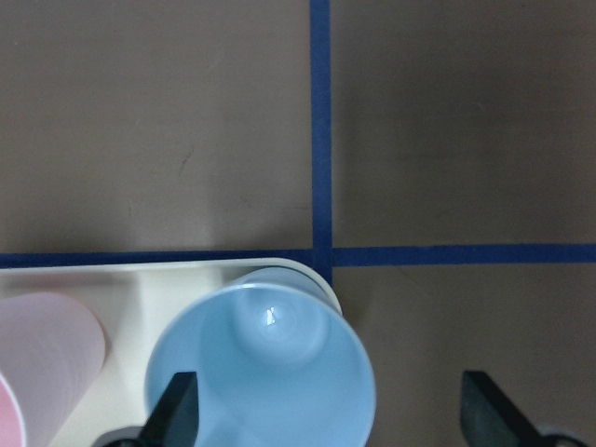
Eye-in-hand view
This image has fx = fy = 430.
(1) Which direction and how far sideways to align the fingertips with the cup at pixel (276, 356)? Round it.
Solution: Left 1 inch
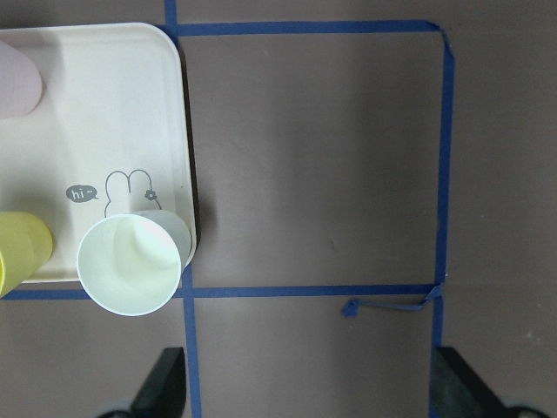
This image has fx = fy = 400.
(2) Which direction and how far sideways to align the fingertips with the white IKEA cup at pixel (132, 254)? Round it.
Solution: Left 6 inches
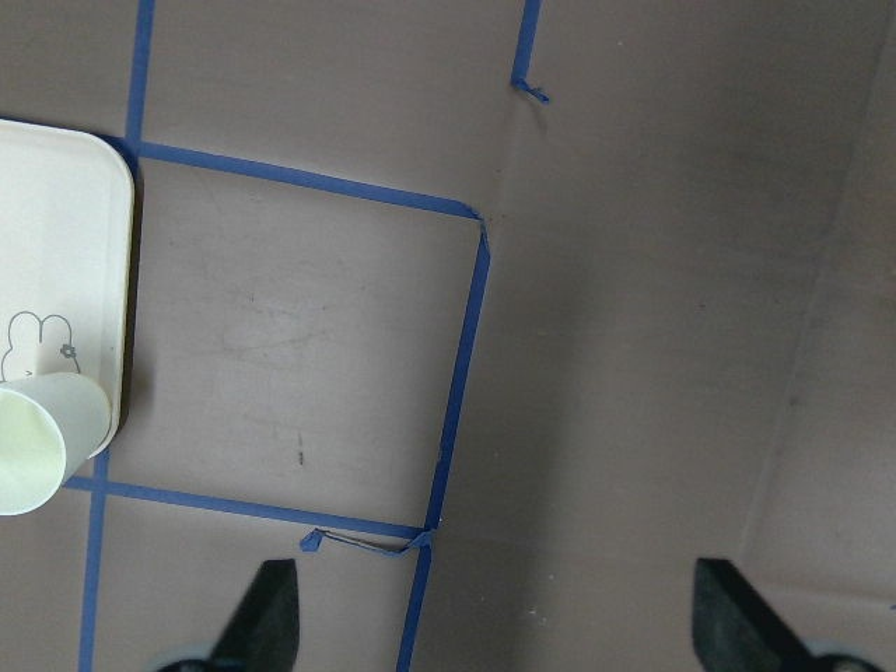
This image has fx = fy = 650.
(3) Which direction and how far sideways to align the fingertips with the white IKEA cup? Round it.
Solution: Left 10 inches
